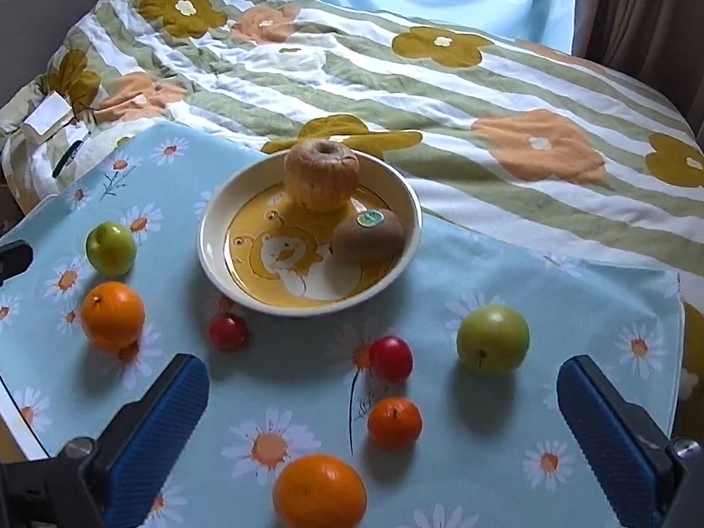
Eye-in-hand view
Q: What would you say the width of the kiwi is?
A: Approximately 1.7in
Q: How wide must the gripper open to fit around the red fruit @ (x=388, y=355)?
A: Approximately 1.2in
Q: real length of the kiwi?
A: Approximately 2.5in
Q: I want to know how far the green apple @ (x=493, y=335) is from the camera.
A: Approximately 10.9in
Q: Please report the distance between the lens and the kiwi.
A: Approximately 13.3in
